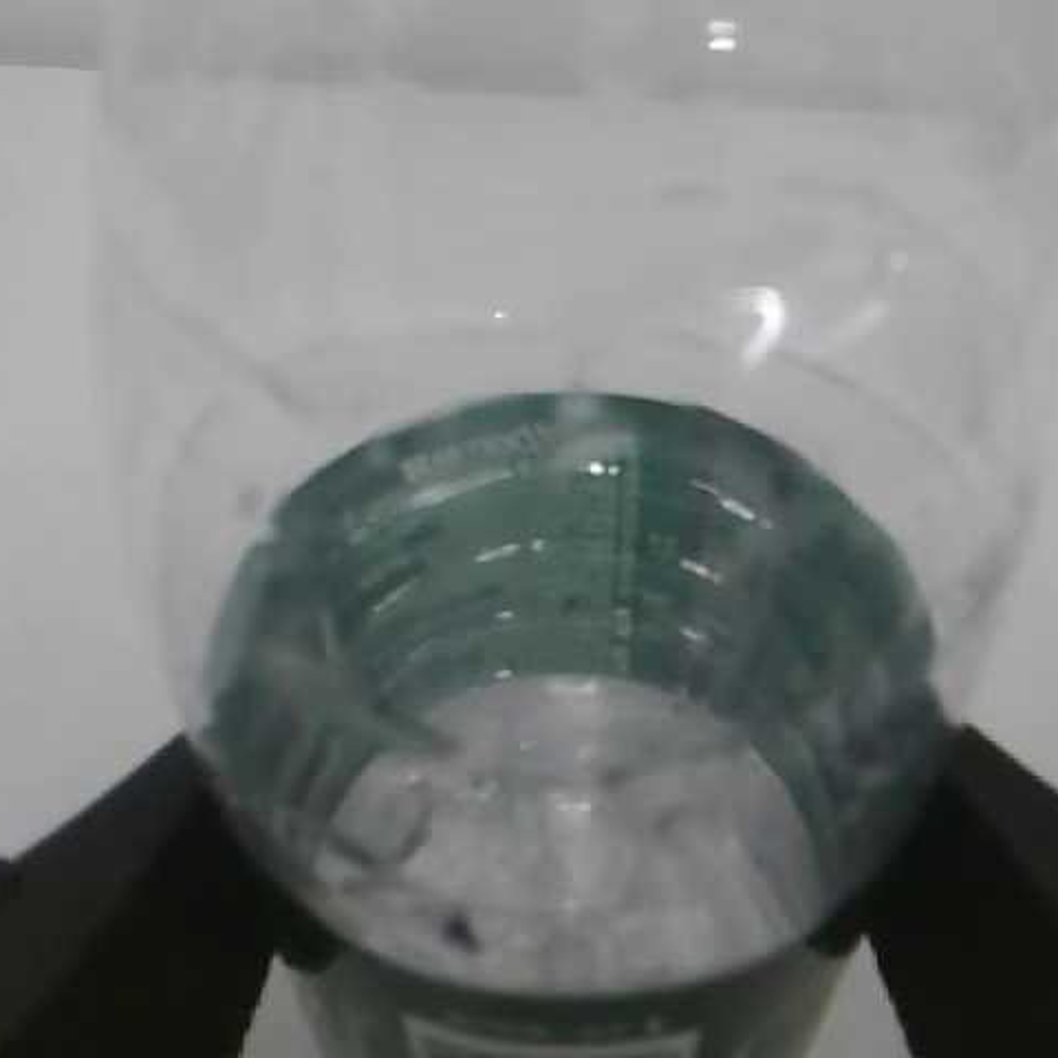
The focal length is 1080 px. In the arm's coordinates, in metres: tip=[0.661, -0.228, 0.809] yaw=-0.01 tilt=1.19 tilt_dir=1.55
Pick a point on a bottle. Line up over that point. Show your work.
Bottle: at (580, 362)
Where the gripper would land: (559, 906)
Offset right in the image: about 0.007 m
Offset up in the image: about 0.130 m
Image right, in the arm's axes = (cos(yaw), sin(yaw)) = (cos(-0.01), sin(-0.01)) = (1.000, -0.010)
Image up, in the arm's axes = (-sin(yaw), cos(yaw)) = (0.010, 1.000)
Move = offset right * image right + offset up * image up = 0.007 * (1.000, -0.010) + 0.130 * (0.010, 1.000) = (0.008, 0.130) m
New position = tip + move = (0.661, -0.228) + (0.008, 0.130) = (0.669, -0.098) m
Distance to move = sqrt(0.008^2 + 0.130^2) = 0.130 m
Lined up already (within 0.02 m)? 0.130 >= 0.02, so no
